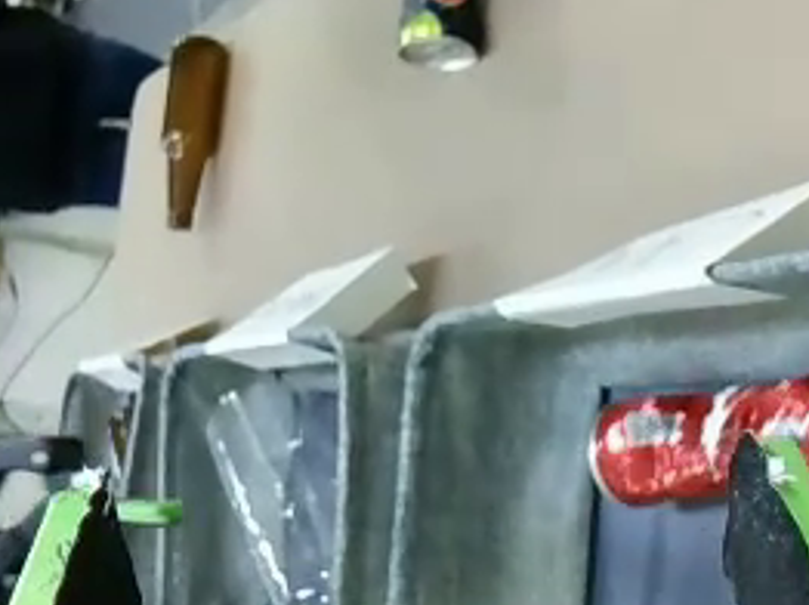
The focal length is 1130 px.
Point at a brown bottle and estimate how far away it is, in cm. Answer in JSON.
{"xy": [199, 69], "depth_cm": 108.6}
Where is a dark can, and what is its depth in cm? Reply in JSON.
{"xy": [446, 13], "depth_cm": 70.0}
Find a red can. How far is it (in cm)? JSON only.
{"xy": [665, 452], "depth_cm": 45.7}
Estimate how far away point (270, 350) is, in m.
0.71
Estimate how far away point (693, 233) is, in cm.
47.0
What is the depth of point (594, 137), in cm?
61.0
